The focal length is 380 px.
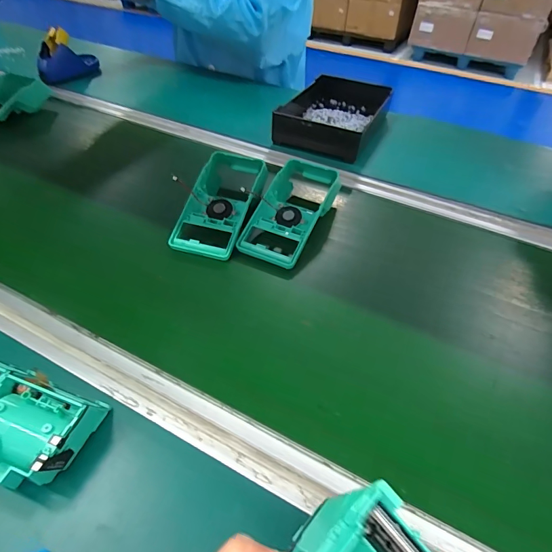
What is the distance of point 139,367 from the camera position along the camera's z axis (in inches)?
14.06

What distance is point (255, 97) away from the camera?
37.61 inches

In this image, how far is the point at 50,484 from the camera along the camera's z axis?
0.943 feet

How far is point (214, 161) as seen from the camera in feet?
1.804

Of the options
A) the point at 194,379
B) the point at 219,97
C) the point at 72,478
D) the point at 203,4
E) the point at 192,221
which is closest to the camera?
the point at 72,478

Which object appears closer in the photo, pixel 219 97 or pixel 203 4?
pixel 203 4

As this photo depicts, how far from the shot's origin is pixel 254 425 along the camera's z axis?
0.331 meters

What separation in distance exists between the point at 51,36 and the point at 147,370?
819 millimetres

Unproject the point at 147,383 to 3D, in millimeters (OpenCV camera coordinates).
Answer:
(-115, 96, 344)

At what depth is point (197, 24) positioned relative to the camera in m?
0.850

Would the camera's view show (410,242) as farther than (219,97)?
No

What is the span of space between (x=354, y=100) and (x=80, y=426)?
2.592 ft

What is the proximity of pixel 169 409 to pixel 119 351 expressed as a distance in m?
0.078

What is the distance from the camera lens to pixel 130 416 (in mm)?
329

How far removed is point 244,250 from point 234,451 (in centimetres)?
24.6

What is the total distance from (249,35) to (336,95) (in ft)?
0.754

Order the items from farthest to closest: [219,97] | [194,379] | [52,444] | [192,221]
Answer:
[219,97], [194,379], [192,221], [52,444]

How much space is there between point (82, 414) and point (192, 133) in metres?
0.552

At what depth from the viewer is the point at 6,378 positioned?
302 millimetres

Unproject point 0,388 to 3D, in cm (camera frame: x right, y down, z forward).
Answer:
(-21.4, 8.7, 29.8)

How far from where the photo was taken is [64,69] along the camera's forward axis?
0.842 meters

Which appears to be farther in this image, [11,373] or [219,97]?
[219,97]

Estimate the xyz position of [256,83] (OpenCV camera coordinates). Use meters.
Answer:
(-0.051, -0.506, 1.011)
